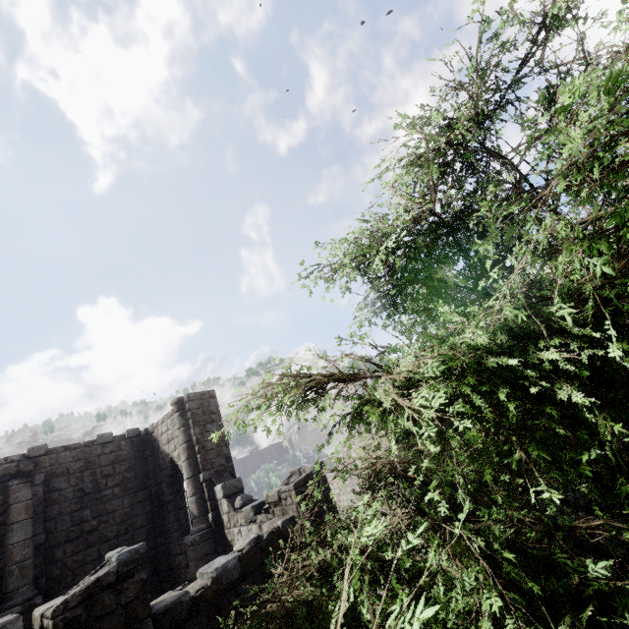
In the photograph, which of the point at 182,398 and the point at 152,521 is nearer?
the point at 182,398

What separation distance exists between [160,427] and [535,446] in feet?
51.2

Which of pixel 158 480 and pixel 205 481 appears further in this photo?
pixel 158 480

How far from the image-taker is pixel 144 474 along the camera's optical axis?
14609 mm

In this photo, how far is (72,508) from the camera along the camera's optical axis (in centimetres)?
1243

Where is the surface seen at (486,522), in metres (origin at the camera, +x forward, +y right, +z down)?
(3.89, 2.12, 2.57)

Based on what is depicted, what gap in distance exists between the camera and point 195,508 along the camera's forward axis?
11195mm

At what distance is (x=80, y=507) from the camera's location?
12594 mm

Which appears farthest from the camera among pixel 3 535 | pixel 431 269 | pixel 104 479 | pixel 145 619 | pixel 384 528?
pixel 104 479

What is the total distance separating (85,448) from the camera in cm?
1359

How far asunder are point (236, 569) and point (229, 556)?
12.0 inches

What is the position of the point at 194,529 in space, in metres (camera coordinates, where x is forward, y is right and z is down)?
(10.96, -4.20, 7.48)

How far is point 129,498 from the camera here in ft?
45.2

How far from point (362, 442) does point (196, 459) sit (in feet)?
47.1

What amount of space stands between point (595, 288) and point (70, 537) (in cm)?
1733

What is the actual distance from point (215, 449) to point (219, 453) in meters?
0.22

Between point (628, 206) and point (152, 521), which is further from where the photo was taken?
point (152, 521)

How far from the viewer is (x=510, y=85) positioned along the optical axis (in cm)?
319

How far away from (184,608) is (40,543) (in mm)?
9338

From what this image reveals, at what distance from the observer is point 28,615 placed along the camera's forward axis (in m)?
9.98

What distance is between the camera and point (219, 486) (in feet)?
36.4

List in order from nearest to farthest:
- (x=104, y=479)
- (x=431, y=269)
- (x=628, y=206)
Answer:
(x=628, y=206)
(x=431, y=269)
(x=104, y=479)

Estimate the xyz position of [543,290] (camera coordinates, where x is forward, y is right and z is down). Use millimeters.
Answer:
(2768, 2019, -212)
